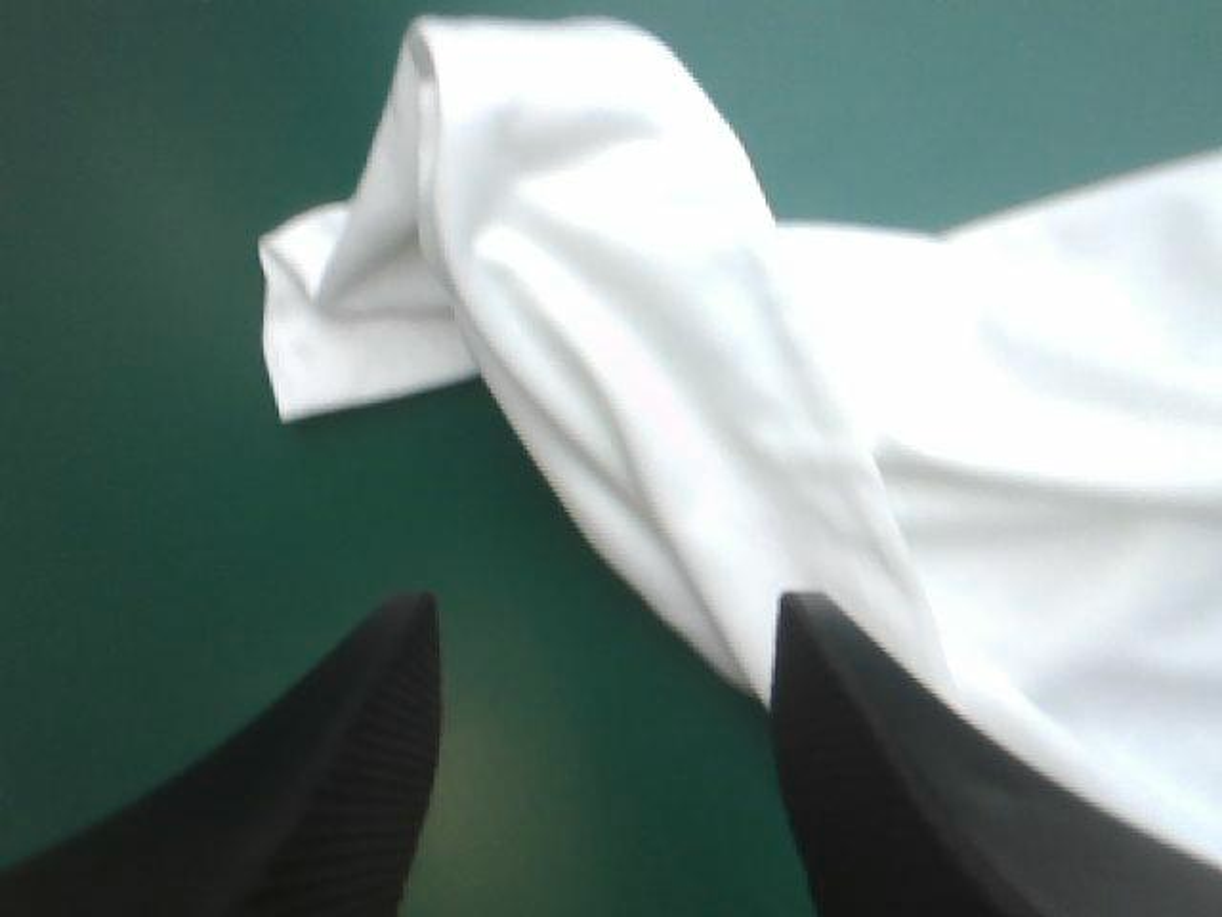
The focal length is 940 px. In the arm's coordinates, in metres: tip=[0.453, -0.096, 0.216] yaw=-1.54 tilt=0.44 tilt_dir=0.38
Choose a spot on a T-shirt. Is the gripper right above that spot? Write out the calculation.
T-shirt: at (575, 325)
Going straight down, the gripper lands at: (679, 564)
Gap right in the image ~ -0.024 m
Gap up in the image ~ 0.058 m
Image right, in the arm's axes = (cos(yaw), sin(yaw)) = (cos(-1.54), sin(-1.54)) = (0.031, -1.000)
Image up, in the arm's axes = (-sin(yaw), cos(yaw)) = (1.000, 0.031)
Move = gap right * image right + gap up * image up = -0.024 * (0.031, -1.000) + 0.058 * (1.000, 0.031) = (0.057, 0.026) m
New position = tip + move = (0.453, -0.096) + (0.057, 0.026) = (0.510, -0.070) m
Length of the move = sqrt(0.057**2 + 0.026**2) = 0.063 m
Lined up (within 0.02 m)? 0.063 >= 0.02, so no
